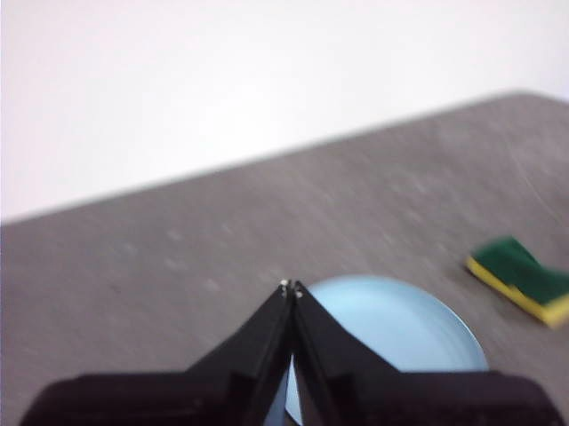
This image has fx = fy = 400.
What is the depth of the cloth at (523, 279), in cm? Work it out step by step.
Physical size ≈ 5.3 cm
Endpoints: (510, 299), (536, 261)
Apparent size = √((536 − 510)² + (299 − 261)²) = 46 px
Distance from the camera = focal length × physical size ÷ apparent size = 400 × 5.3 ÷ 46 = 46.1 cm
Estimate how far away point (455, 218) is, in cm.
60.8
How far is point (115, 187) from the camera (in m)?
0.75
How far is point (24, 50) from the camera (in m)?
0.60
